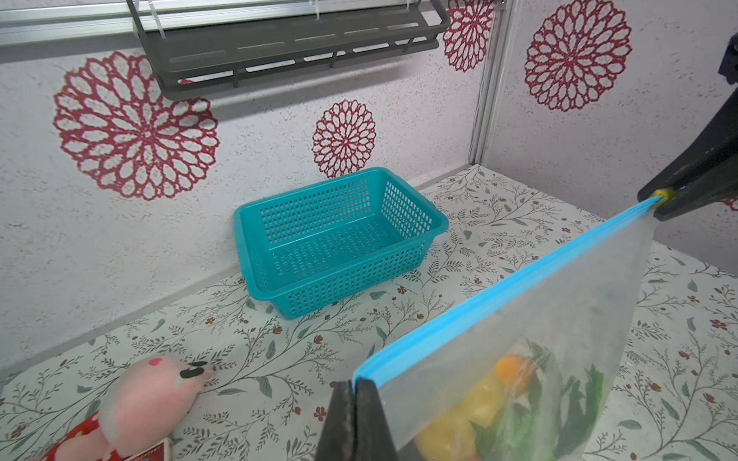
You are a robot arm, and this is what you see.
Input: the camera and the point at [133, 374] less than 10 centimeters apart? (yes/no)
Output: no
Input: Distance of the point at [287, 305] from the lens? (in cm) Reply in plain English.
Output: 45.0 centimeters from the camera.
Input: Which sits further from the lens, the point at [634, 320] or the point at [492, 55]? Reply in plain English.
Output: The more distant is the point at [492, 55].
